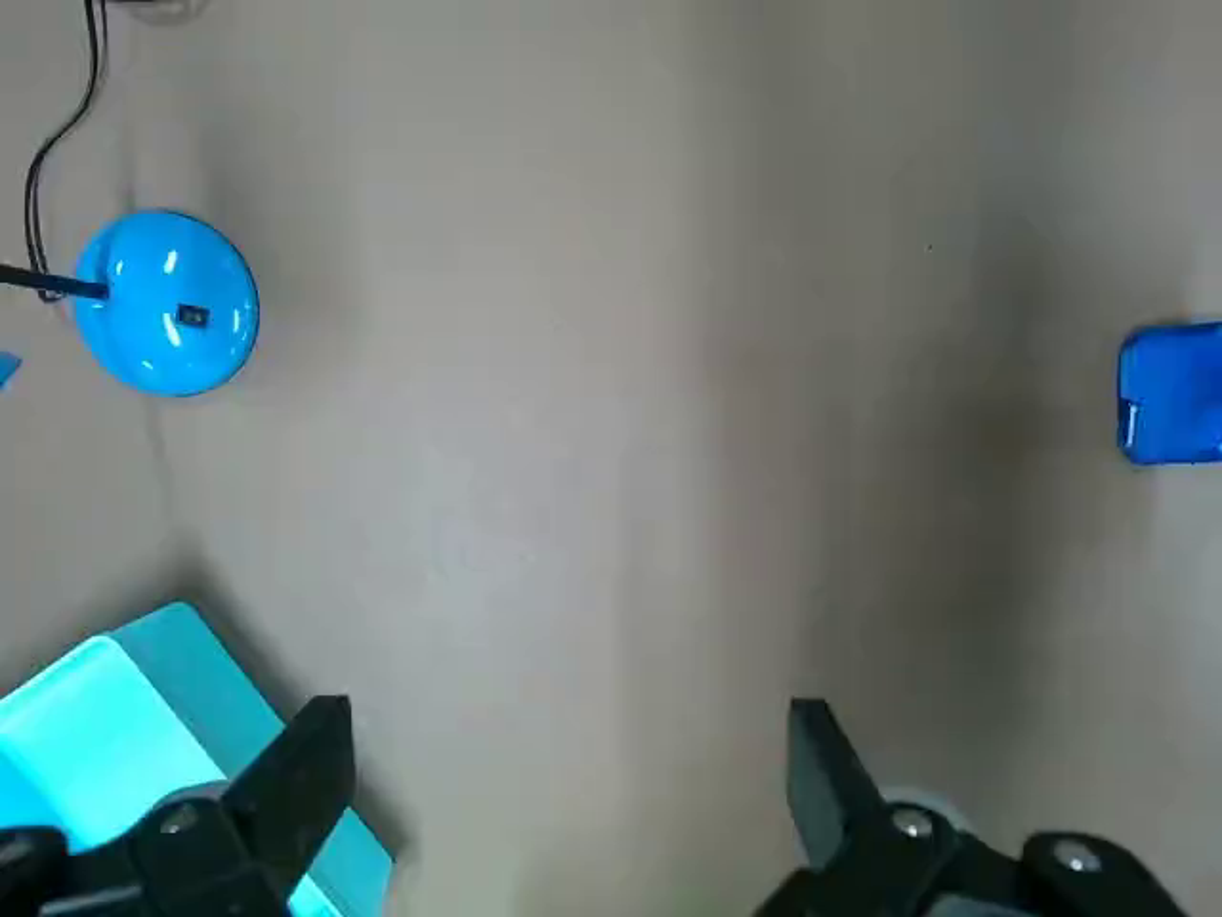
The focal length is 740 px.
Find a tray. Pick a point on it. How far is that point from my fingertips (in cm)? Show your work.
Where the fingertips would meet: pixel (575, 709), depth ≈ 15.6 cm
Tray: pixel (1171, 390), depth ≈ 56.6 cm
Ahead = object depth - fingertip depth = 56.6 - 15.6 = 41.0 cm
Right of the fingertips ≈ 43.8 cm
Down from the fingertips ≈ -11.1 cm
Distance = √(ahead² + right² + down²) = √(41.0² + 43.8² + (-11.1)²) = 61.0 cm
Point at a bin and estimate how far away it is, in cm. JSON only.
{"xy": [115, 736], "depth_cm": 63.4}
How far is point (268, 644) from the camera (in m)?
0.626
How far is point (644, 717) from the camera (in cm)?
63.7
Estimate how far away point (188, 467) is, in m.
0.601
